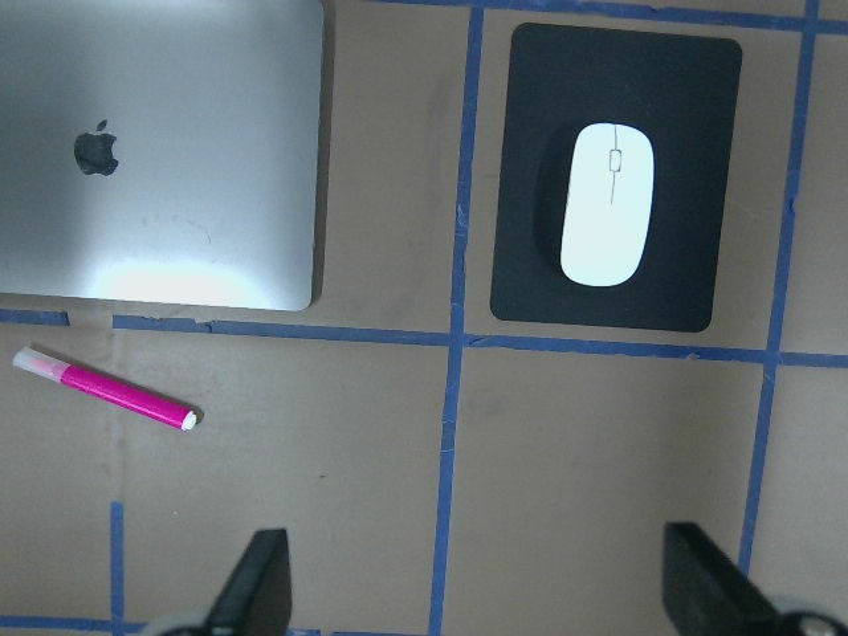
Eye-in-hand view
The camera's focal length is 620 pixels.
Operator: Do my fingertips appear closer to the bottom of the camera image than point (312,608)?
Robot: No.
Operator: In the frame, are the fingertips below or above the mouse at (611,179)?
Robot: The fingertips appear below the mouse at (611,179) in the frame.
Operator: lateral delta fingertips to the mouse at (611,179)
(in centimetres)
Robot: The lateral move that lines the hand up with the mouse at (611,179) is 11.3 cm right.
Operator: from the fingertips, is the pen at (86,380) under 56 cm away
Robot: yes
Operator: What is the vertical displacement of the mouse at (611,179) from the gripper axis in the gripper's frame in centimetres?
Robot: Viewed through the wrist-mounted camera, the mouse at (611,179) is displaced vertically from the gripper's boresight by 12.3 cm up.
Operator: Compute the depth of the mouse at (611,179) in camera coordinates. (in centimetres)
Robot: Along the camera's viewing axis, the mouse at (611,179) is 42.1 cm out.
